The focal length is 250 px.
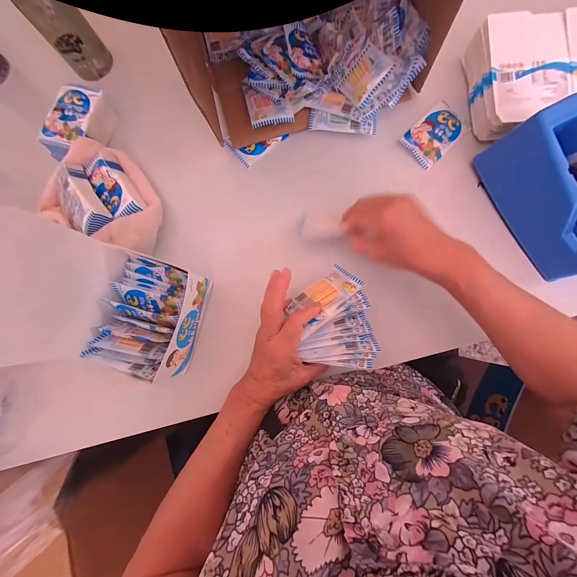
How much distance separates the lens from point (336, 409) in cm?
25.3

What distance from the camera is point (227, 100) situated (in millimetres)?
404

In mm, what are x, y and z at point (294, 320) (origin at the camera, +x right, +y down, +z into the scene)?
(7, 37, 283)

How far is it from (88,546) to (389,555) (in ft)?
1.513

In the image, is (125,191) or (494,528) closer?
(494,528)

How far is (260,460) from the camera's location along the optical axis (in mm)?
227

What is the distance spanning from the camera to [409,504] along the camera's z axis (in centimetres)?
17.3

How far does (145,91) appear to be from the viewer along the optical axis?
425 mm

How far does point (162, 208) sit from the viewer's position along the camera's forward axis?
37.4 centimetres

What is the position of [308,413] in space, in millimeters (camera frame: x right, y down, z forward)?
(21, 134, 264)

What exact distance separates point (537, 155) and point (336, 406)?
37.6 cm

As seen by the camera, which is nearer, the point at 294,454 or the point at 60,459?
the point at 294,454

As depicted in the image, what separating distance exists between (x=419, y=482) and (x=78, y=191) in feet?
1.621

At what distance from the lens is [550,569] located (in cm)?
13.0

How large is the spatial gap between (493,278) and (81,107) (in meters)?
0.593

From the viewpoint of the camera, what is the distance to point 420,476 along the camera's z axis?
0.621ft

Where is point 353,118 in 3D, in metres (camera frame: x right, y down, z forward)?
(0.098, -0.258, 0.373)

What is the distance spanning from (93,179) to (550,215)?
0.611 meters

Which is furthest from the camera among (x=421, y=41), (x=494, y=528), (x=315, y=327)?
(x=421, y=41)

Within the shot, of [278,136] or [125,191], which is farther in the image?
[278,136]

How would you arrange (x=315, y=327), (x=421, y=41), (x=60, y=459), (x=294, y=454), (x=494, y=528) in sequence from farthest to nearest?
1. (x=60, y=459)
2. (x=421, y=41)
3. (x=315, y=327)
4. (x=294, y=454)
5. (x=494, y=528)

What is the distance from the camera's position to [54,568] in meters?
0.314

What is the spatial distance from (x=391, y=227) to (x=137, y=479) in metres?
0.631
